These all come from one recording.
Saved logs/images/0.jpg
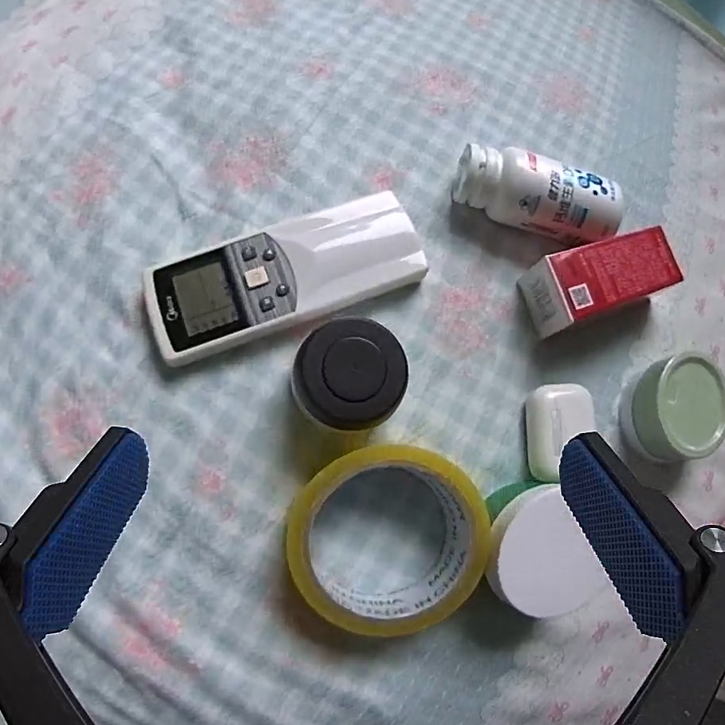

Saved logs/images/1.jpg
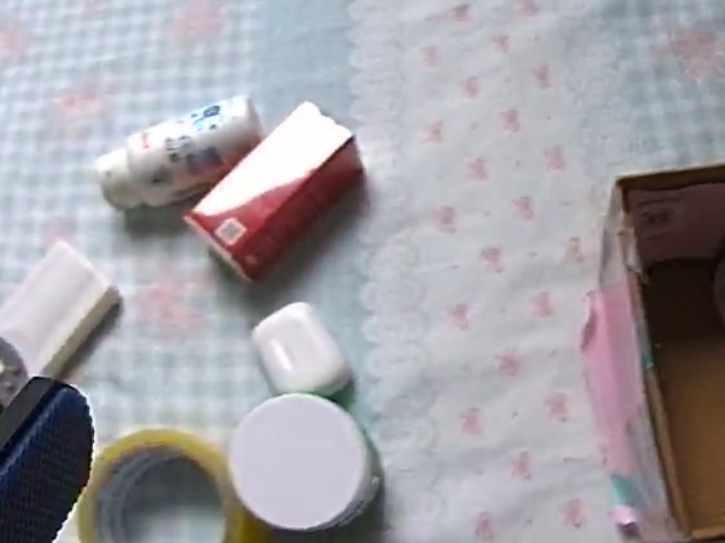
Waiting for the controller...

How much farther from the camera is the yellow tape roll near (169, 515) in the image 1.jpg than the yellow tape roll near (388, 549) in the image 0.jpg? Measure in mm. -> 164 mm
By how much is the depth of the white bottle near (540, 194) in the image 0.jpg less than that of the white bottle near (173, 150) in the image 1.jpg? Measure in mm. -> 194 mm
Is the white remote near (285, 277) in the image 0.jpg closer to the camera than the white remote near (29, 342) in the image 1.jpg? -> yes
